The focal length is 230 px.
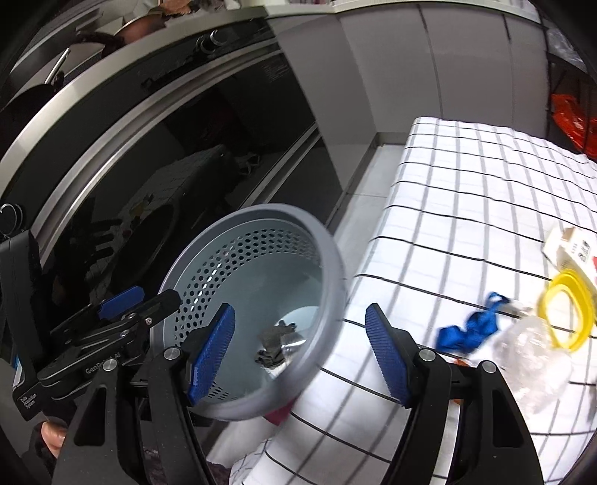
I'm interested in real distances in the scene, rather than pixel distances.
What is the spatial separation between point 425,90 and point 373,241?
0.939 metres

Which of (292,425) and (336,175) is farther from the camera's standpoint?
(336,175)

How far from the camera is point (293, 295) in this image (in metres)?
0.442

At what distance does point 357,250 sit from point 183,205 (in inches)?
22.48

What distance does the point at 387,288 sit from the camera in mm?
192

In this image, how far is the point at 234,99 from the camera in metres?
0.375

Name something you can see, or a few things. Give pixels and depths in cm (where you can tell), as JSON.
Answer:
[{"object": "white carton", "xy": [571, 250]}, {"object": "checked tablecloth", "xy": [466, 194], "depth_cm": 21.2}, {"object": "dark glass oven door", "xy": [149, 168]}, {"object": "blue crumpled scrap", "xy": [470, 332], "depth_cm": 12.3}, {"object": "clear plastic bag", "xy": [530, 354]}, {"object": "yellow ring", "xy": [567, 313]}]

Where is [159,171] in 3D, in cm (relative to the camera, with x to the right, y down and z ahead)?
(-23.0, -13.6, 30.6)

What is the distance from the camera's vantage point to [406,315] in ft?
0.563

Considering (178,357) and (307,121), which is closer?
(178,357)

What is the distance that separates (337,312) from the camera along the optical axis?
0.182 meters

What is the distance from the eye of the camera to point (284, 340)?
0.413 metres

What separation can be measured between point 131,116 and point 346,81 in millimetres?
781

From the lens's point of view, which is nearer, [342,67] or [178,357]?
[178,357]

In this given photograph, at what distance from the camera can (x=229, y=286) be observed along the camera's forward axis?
1.255 ft

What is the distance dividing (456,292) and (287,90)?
1.891 feet

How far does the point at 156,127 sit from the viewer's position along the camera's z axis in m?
0.275

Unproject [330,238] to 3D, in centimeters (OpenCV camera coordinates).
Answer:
(2.9, -1.6, 22.2)
